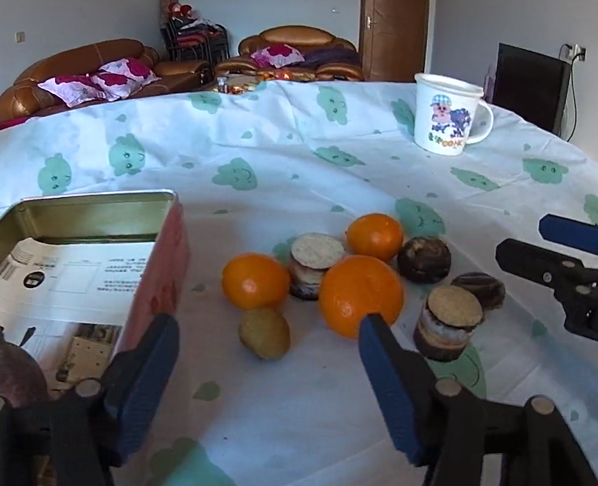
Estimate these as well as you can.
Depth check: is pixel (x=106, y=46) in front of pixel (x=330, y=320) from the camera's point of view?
Nope
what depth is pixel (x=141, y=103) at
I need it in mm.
371 millimetres
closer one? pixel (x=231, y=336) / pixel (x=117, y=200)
Pixel (x=231, y=336)
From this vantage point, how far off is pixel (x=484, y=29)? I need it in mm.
2256 millimetres
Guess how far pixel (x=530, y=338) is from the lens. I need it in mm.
184 millimetres
